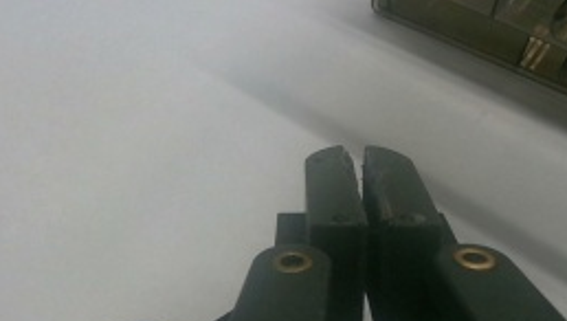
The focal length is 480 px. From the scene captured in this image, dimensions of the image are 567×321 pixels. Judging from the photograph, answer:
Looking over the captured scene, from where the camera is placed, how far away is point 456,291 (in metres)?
0.064

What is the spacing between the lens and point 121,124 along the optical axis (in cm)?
22.3

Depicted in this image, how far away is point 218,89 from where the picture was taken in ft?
0.764

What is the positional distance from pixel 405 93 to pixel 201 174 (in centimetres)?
10.2

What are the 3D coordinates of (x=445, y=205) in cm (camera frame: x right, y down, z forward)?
(6.5, 1.8, 18.6)

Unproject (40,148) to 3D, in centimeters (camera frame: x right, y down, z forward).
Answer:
(-10.6, -0.5, 21.8)

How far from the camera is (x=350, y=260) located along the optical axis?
0.080 metres

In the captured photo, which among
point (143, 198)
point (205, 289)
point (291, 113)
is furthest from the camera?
point (291, 113)

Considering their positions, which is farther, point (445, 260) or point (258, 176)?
point (258, 176)

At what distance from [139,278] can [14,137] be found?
9.7 cm

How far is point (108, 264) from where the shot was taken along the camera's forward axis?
181 millimetres

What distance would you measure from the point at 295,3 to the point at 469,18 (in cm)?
9.4

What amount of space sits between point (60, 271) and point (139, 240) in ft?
0.098

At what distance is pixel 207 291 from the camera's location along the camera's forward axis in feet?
0.563

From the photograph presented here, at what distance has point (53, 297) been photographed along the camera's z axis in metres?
0.174

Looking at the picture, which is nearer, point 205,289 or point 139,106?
point 205,289

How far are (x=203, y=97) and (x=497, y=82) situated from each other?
5.54 inches

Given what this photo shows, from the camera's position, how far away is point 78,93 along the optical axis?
0.778ft

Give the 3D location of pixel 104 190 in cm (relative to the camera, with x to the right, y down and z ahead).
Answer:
(-7.3, 1.3, 20.2)

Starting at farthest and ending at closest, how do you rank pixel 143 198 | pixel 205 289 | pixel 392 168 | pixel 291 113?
pixel 291 113 > pixel 143 198 > pixel 205 289 > pixel 392 168

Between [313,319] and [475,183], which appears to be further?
[475,183]

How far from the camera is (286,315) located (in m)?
0.062

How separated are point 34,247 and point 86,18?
13.8 centimetres
